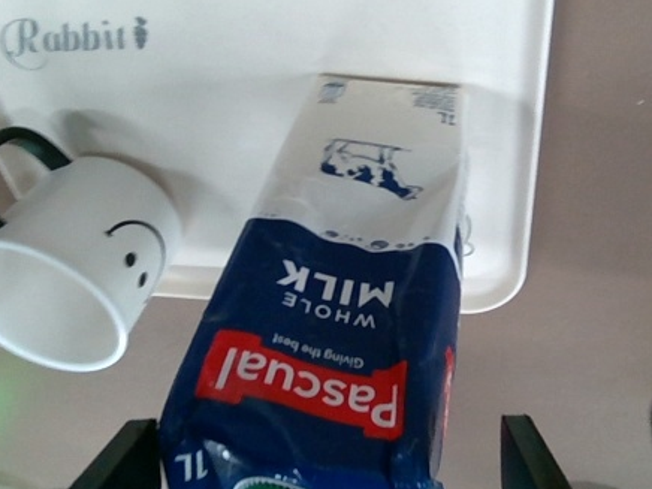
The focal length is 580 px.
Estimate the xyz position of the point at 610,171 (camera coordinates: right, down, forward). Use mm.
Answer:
(143, -37, 279)

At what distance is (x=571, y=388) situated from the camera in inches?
15.48

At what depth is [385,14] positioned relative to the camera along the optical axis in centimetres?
25.1

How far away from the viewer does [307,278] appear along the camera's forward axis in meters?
0.179

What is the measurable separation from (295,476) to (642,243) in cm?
24.9

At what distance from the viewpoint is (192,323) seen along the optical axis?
0.432 metres

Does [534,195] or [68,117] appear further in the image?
[68,117]

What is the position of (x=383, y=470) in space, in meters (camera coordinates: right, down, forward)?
(0.014, 0.052, 0.136)

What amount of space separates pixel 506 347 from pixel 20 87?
0.331 metres

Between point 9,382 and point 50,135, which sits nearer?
point 50,135

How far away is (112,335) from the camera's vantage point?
0.320m

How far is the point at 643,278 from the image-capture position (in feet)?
1.045

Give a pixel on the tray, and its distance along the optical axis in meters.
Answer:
[231,33], 0.275 meters

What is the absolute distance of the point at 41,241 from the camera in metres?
0.280

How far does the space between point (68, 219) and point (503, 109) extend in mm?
219

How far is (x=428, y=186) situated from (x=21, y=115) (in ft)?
0.813

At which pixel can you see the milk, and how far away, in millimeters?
(352, 301), 173 millimeters

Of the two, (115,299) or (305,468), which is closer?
(305,468)

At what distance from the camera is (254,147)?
1.034 feet
